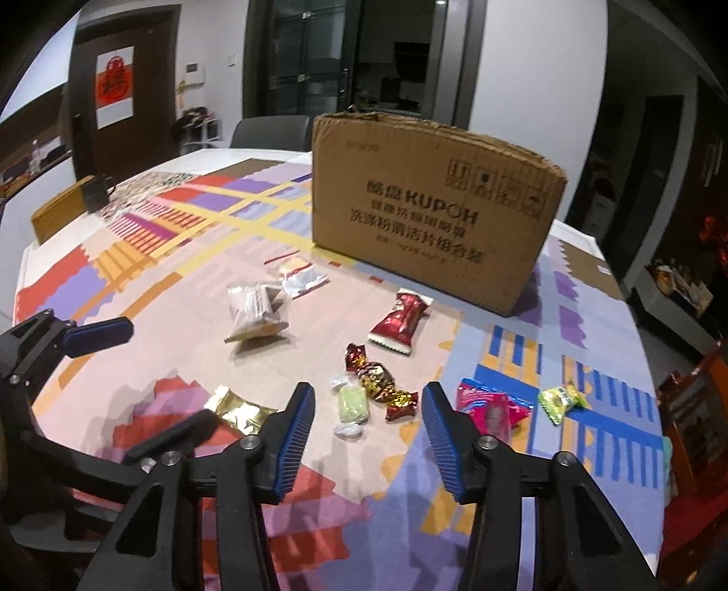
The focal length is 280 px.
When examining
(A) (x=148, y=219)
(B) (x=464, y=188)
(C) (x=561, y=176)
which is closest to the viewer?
(C) (x=561, y=176)

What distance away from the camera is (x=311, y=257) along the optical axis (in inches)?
11.84

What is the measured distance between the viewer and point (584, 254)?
16.42 inches

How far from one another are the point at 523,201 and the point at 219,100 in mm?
2381

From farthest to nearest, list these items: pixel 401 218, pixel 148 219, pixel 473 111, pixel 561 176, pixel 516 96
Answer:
pixel 473 111, pixel 516 96, pixel 148 219, pixel 401 218, pixel 561 176

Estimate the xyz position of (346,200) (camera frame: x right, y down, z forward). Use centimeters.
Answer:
(-2.1, -11.0, 25.7)

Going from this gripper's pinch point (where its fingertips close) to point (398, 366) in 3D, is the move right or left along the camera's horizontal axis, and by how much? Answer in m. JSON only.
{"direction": "right", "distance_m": 0.022}

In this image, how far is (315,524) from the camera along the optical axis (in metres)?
0.121

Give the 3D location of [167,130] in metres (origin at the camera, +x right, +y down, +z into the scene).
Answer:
(-1.555, -1.420, 1.407)

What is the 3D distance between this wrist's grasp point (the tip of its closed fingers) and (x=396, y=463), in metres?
0.061

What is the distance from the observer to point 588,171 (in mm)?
2270

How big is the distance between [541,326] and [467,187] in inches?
6.39

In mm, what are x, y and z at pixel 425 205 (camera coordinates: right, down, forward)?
(48, -91, 223)

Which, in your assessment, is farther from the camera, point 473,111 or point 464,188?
point 473,111

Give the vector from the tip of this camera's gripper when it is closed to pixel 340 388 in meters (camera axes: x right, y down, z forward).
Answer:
(-0.020, 0.014, 0.054)

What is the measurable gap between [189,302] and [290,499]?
0.204 metres

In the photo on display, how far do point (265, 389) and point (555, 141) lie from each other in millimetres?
1425

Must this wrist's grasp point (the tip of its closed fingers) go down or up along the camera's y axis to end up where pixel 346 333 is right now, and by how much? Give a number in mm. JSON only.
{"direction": "up", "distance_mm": 21}

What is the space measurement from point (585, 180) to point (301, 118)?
11.155 ft

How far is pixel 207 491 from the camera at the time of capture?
6.2 cm

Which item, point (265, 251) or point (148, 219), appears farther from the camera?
point (148, 219)

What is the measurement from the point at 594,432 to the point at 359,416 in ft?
0.651

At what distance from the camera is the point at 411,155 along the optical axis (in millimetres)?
199

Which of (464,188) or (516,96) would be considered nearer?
(464,188)

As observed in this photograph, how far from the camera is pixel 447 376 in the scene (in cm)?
20.2

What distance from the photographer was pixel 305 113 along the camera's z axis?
146.0 cm

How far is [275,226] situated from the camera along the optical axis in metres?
0.353
